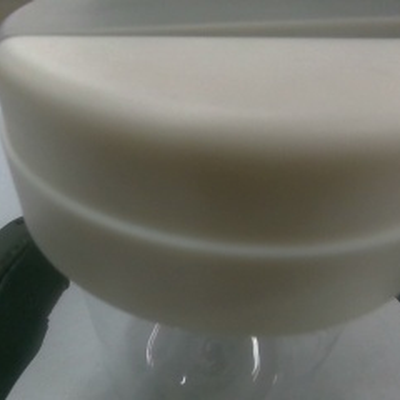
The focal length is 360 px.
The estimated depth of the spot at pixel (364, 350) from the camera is 13.9 centimetres.
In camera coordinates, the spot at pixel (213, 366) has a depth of 13.2 centimetres.
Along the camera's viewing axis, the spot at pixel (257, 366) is 13.3 centimetres out.
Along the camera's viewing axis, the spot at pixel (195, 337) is 14.1 centimetres out.
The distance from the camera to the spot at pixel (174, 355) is 13.5 centimetres.
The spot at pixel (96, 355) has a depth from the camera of 13.3 centimetres.
